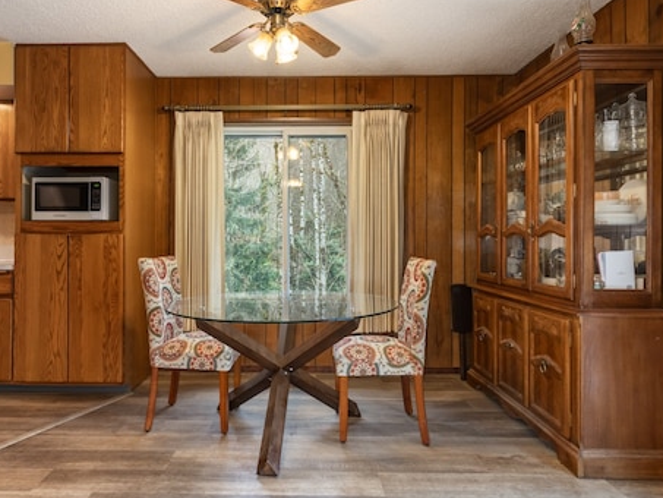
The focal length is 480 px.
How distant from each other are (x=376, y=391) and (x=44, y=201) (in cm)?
272

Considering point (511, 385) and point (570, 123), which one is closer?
point (570, 123)

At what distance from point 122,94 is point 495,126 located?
258 cm

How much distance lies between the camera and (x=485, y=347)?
3498mm

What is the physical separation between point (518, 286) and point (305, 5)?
2.01 metres

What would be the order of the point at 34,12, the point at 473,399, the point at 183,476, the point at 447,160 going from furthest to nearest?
the point at 447,160, the point at 473,399, the point at 34,12, the point at 183,476

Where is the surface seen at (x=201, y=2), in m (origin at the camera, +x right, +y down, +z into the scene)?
(-0.74, -1.40, 2.63)

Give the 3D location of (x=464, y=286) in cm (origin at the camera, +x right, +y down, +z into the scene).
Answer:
(101, 28, 381)

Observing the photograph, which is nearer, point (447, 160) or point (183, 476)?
point (183, 476)

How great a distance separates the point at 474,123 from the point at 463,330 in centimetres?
155

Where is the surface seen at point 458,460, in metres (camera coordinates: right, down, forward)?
(0.62, 1.04, 2.46)

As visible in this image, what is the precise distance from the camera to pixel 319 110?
3.91m

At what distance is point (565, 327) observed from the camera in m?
2.43

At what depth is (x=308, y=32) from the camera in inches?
95.8

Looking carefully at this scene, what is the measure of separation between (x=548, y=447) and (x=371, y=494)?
1.12 m

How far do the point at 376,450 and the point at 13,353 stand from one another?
8.32 ft

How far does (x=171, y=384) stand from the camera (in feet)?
10.0

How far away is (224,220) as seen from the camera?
3868 millimetres

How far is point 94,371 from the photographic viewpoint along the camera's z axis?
3202 millimetres

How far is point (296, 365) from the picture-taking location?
272 centimetres

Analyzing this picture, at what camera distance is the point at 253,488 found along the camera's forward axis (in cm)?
209

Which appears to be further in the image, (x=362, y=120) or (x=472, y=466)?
(x=362, y=120)

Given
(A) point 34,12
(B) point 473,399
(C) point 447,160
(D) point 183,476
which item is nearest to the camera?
(D) point 183,476
